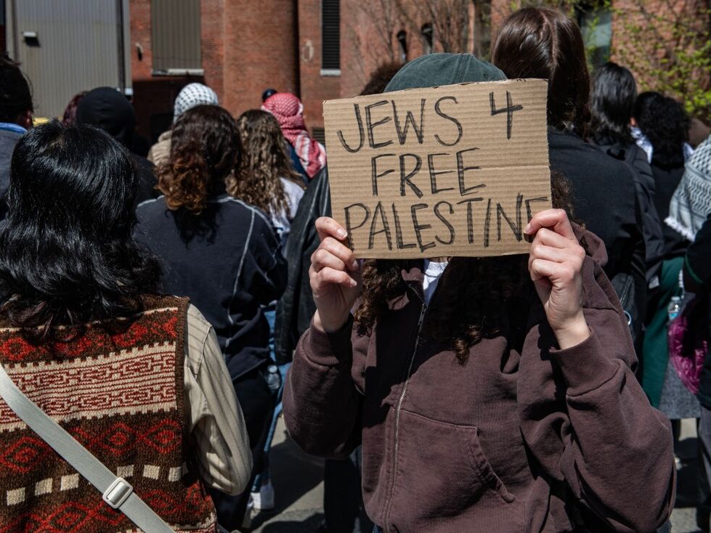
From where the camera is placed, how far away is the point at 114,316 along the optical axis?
1.86m

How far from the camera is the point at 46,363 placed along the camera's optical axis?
1.79 m

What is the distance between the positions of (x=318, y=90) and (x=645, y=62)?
17935 millimetres

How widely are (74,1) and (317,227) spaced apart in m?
4.93

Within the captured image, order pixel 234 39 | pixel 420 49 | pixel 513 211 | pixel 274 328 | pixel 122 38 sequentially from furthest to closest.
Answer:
pixel 234 39
pixel 420 49
pixel 122 38
pixel 274 328
pixel 513 211

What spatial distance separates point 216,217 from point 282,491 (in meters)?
2.30

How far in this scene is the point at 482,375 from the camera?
1722mm

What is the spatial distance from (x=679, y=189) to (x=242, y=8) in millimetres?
21609

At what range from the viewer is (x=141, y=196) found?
13.7ft

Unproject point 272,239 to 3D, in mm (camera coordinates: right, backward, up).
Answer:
(-381, -3615, 125)

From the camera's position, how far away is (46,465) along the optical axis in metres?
1.78

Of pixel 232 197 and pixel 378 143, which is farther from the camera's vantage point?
pixel 232 197

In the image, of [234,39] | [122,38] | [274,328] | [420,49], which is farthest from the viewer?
[234,39]

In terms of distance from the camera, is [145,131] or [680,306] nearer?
[680,306]

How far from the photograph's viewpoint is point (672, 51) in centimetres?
958

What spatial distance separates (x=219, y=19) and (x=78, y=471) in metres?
27.0

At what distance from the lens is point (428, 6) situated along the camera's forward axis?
493 inches

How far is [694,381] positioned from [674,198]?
46.4 inches

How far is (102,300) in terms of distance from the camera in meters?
1.86

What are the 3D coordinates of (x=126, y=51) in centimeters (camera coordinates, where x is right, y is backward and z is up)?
(-181, -619, 170)

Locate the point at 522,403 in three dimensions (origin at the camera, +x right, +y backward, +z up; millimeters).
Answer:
(353, -1670, -289)

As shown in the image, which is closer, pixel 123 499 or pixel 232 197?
pixel 123 499

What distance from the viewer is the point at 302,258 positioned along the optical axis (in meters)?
3.97
